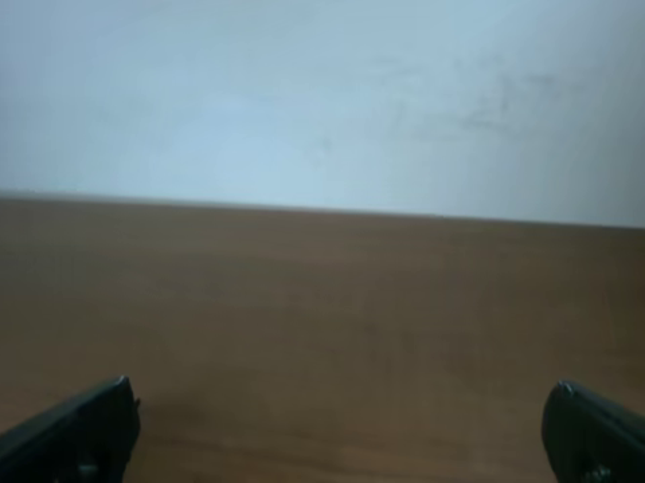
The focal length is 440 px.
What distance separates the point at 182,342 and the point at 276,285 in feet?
0.393

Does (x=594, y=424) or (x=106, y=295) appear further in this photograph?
(x=106, y=295)

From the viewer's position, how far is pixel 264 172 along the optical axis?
2.113 feet

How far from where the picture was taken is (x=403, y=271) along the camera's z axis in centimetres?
49.5

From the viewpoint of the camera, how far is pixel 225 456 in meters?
0.286

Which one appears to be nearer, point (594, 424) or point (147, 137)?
point (594, 424)

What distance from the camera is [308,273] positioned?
1.621 feet

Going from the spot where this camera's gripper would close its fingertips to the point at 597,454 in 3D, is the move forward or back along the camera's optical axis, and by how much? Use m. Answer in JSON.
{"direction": "back", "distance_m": 0.020}

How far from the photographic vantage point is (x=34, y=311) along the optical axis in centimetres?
43.2

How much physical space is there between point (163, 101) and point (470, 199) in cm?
45.7

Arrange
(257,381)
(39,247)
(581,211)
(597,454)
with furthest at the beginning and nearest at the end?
(581,211)
(39,247)
(257,381)
(597,454)

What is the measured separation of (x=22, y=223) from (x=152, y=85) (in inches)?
10.18

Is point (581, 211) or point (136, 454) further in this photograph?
point (581, 211)

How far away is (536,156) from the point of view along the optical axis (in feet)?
1.893

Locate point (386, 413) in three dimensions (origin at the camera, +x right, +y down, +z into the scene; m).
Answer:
(0.047, 0.126, 0.316)

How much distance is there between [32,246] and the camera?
547 mm

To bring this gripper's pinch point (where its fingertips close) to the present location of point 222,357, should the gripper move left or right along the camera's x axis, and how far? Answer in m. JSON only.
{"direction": "left", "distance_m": 0.088}

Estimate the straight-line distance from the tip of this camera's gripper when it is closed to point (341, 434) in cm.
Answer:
22.7

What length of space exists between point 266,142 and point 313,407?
40.8 cm

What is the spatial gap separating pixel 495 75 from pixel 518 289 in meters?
0.275

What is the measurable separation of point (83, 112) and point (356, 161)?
399 mm

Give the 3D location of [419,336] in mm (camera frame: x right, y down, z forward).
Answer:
(89, 86, 395)

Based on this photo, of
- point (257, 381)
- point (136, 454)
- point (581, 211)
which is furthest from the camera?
point (581, 211)

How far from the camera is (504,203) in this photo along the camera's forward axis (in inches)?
24.12

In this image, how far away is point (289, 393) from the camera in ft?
1.099

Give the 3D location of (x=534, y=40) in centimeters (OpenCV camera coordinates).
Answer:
(25.8, -24.5, 51.7)

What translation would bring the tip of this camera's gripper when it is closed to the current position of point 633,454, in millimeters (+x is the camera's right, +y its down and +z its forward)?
(45, -1, -29)
